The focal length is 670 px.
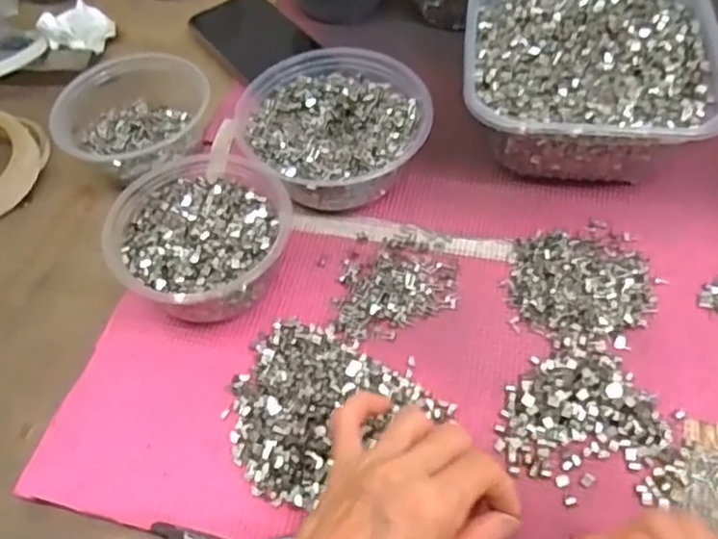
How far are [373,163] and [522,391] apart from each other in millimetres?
176

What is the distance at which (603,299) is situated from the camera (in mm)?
433

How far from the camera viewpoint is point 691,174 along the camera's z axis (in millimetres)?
491

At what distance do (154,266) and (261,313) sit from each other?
0.254ft

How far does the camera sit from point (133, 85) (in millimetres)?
579

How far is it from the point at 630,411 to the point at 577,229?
138mm

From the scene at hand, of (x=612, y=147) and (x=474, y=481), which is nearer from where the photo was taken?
(x=474, y=481)

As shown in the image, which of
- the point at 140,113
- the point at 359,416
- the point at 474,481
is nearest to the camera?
the point at 474,481

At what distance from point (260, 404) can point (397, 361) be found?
8.9 cm

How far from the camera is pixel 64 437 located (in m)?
0.406

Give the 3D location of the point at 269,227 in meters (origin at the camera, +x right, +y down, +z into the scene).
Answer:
(-0.058, -0.027, 0.433)

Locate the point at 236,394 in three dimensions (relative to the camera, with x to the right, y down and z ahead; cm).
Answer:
(-7.6, 7.7, 41.6)

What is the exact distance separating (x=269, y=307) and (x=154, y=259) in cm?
8.2

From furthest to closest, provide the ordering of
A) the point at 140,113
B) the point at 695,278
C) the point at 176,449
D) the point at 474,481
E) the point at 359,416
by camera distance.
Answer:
the point at 140,113
the point at 695,278
the point at 176,449
the point at 359,416
the point at 474,481

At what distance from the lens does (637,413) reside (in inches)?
15.35

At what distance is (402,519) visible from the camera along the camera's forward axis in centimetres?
29.3

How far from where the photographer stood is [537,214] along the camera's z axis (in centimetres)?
48.6

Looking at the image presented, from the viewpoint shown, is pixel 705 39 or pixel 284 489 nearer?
pixel 284 489

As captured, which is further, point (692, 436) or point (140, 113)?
point (140, 113)

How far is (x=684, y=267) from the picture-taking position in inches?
17.75

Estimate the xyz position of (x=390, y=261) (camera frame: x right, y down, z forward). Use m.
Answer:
(0.022, -0.006, 0.466)

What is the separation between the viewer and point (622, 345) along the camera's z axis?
16.52 inches

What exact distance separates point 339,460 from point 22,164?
0.358 metres
